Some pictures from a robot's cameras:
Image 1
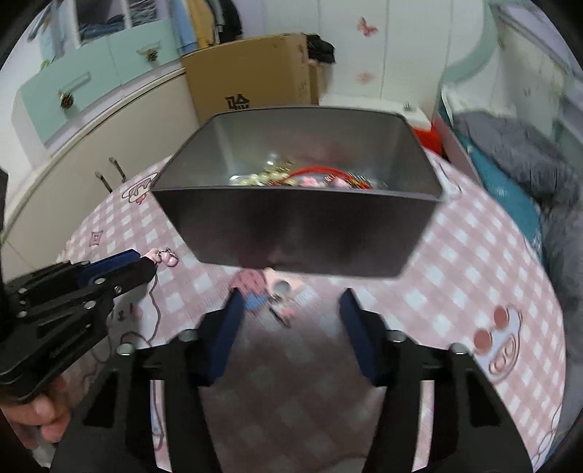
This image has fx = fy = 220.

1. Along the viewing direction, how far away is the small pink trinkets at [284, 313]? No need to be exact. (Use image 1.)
About 12 cm.
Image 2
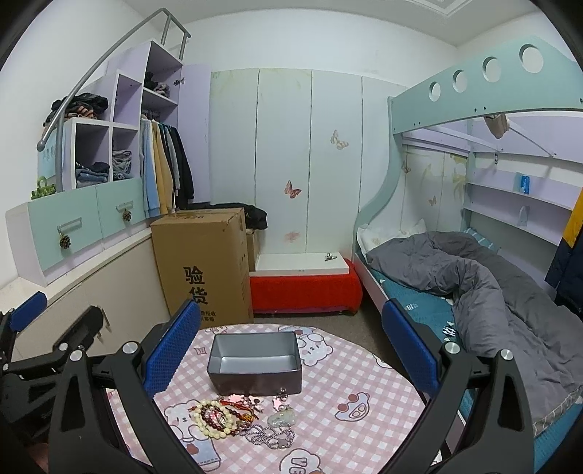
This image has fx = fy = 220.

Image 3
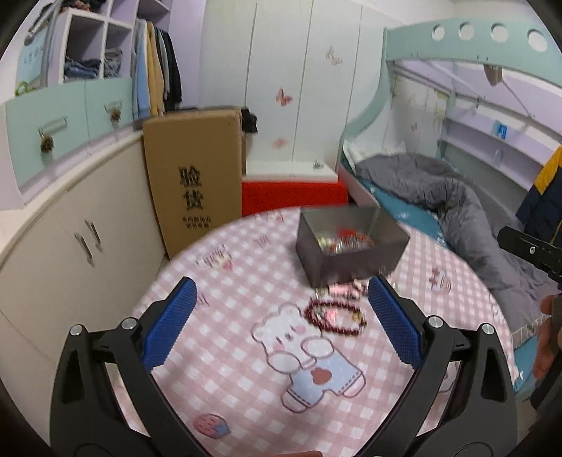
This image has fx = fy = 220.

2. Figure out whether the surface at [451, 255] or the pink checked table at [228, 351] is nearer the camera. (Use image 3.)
Should be the pink checked table at [228, 351].
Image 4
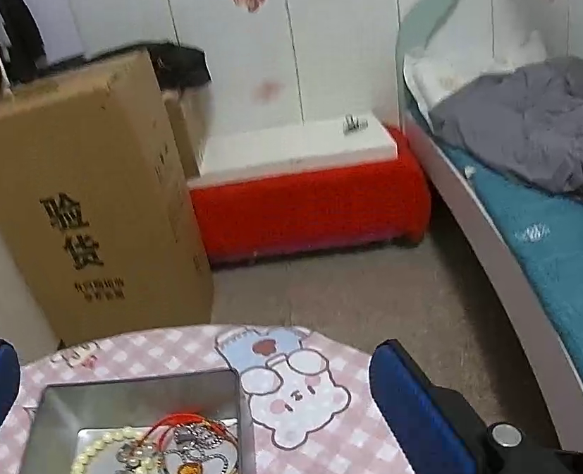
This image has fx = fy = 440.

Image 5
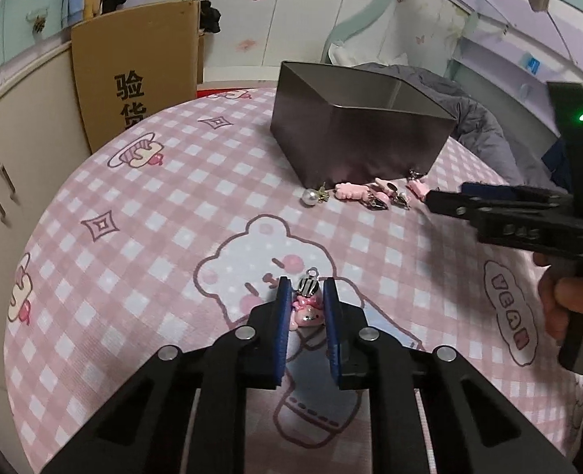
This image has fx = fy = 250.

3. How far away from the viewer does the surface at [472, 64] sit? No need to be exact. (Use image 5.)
About 125 cm from the camera.
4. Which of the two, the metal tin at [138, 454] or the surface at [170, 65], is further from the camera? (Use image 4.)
The farther one is the surface at [170, 65].
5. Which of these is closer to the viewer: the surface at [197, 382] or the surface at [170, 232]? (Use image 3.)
The surface at [197, 382] is in front.
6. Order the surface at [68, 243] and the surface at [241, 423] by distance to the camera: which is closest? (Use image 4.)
It looks like the surface at [241, 423] is nearer.
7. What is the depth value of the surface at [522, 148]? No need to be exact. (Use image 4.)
I'd estimate 101 cm.
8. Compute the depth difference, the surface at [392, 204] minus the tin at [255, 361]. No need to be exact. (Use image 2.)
127 cm.
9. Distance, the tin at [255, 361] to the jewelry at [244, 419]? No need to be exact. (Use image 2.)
roughly 13 cm
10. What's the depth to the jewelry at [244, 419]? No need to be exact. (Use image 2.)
The depth is 25 cm.
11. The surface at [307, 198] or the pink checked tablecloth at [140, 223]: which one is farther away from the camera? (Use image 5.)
The surface at [307, 198] lies farther out.
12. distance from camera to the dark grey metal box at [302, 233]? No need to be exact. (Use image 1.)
11 cm.
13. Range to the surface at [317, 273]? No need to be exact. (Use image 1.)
Roughly 13 cm.
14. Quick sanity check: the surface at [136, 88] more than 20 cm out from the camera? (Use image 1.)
yes
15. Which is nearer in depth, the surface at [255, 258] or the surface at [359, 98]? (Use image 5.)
The surface at [255, 258] is closest.
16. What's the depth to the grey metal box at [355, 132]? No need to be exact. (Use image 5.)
It's about 15 cm away.
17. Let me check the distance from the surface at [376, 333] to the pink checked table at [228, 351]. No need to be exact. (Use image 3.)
I'd say 17 cm.
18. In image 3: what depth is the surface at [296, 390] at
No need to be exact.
16 cm, roughly.
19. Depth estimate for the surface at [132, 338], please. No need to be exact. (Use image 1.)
It's roughly 12 cm from the lens.
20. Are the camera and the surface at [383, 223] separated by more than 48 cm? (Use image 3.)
no
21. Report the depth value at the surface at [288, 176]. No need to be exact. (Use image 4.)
I'd say 132 cm.
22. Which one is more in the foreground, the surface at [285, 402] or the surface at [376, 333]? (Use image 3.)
the surface at [285, 402]
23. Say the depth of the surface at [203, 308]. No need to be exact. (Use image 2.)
Estimated at 109 cm.
